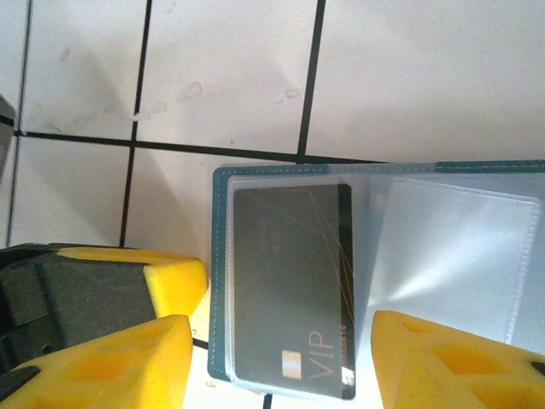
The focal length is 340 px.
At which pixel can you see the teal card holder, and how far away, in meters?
(220, 256), 0.161 meters

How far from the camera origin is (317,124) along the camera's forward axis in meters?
0.15

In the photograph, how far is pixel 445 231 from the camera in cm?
12.7

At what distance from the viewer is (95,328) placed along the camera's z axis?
0.404ft

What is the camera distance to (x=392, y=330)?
0.08m

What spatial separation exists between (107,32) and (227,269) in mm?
159

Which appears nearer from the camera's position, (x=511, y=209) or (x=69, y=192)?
(x=511, y=209)

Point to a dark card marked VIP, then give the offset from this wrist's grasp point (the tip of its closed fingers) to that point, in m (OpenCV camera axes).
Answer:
(289, 281), offset (0.006, -0.003, 0.052)

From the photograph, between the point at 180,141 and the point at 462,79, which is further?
the point at 180,141

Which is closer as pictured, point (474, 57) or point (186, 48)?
point (474, 57)

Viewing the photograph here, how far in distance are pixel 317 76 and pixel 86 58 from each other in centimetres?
14.6

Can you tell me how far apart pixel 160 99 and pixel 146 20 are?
47 mm

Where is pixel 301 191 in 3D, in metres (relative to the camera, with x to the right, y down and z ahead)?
(0.013, -0.007, 0.144)

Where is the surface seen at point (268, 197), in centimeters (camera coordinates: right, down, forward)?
(-0.2, -0.5, 14.8)

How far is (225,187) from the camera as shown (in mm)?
163

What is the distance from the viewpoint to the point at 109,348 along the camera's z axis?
0.236ft

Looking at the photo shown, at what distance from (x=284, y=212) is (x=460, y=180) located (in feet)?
0.23

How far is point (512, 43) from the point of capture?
126 mm

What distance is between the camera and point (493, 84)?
12.8 cm
